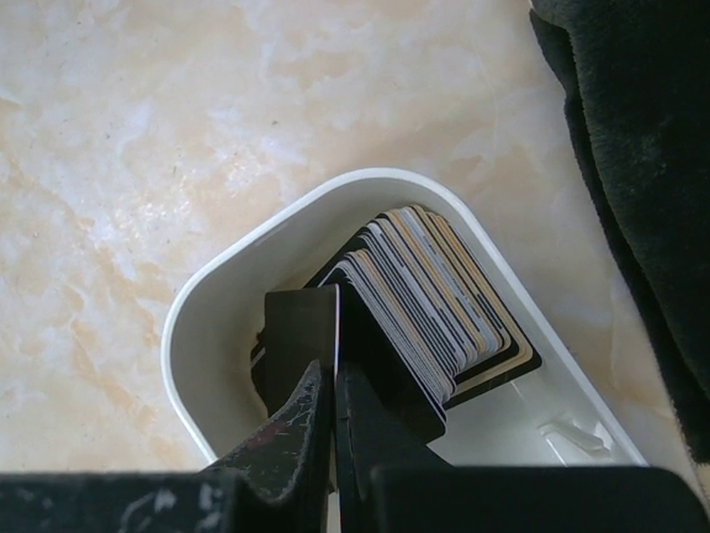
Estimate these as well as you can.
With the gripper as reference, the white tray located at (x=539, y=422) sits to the right.
